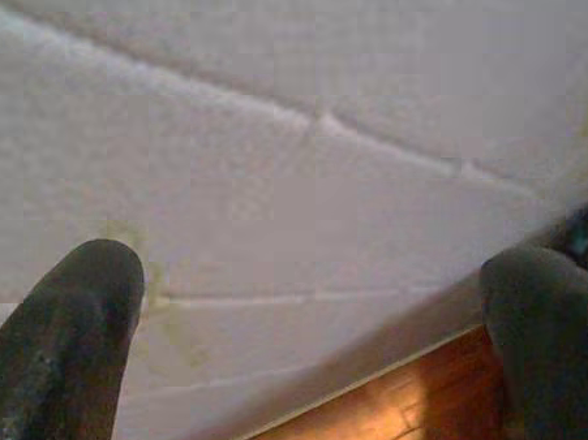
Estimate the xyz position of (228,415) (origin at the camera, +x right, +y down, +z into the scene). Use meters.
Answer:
(-0.058, 0.173, 0.457)

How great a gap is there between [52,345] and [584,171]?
0.318 metres

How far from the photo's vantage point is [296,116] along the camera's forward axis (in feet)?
0.494

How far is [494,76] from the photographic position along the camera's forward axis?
7.08 inches

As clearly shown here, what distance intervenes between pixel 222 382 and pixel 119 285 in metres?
0.267

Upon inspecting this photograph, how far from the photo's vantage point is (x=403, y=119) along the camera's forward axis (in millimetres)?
175

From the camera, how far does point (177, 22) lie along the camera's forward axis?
11.1 centimetres

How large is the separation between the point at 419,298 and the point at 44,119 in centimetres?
31.3

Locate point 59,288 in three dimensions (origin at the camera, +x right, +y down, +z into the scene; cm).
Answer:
(-3.4, 1.0, 7.4)

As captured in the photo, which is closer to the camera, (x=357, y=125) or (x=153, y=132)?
(x=153, y=132)

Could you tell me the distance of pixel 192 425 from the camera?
0.424 m

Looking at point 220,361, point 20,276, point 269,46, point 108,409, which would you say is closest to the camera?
point 108,409

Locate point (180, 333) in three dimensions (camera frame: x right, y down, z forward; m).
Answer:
(-0.052, 0.052, 0.236)

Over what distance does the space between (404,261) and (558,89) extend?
117mm

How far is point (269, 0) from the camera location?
0.117 m

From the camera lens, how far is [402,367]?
2.154 feet

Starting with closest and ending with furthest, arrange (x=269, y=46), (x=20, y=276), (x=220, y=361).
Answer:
(x=269, y=46), (x=20, y=276), (x=220, y=361)

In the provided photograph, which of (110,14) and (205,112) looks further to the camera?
(205,112)

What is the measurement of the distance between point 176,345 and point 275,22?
0.170 metres

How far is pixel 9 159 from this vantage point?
4.77 inches

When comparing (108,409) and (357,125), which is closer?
(108,409)

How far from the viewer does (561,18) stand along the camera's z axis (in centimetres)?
17.2
